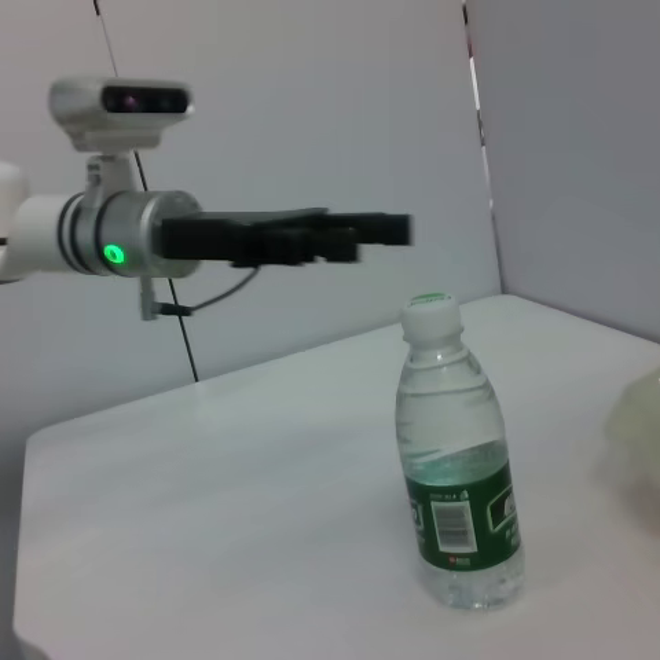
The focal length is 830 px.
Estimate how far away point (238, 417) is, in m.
0.831
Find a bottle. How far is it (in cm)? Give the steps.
Pixel: (461, 475)
Edges: (429, 295), (477, 607)
Size in pixels = sqrt((477 - 429)**2 + (607 - 295)**2) = 316 px
Actual size ~ 17.8 cm
Distance = focal length * actual size / size in pixels = 830 * 17.8 / 316 = 46.8 cm
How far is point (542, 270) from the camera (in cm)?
95.9
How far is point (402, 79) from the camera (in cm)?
95.6
